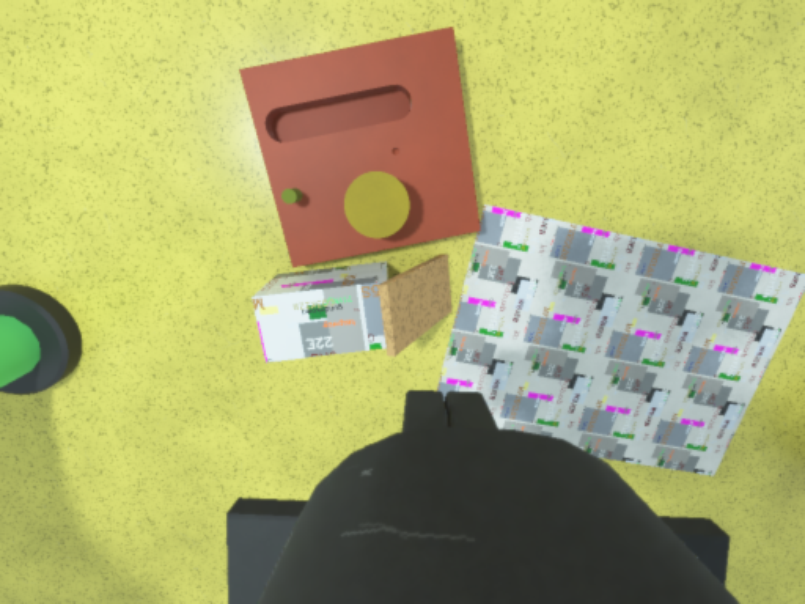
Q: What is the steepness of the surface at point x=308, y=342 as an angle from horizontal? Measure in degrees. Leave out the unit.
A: 0
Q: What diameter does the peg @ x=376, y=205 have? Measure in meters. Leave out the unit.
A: 0.042
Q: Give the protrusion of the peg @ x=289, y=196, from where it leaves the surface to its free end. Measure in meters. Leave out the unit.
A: 0.022
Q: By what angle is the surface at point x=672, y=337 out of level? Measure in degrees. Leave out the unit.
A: 0
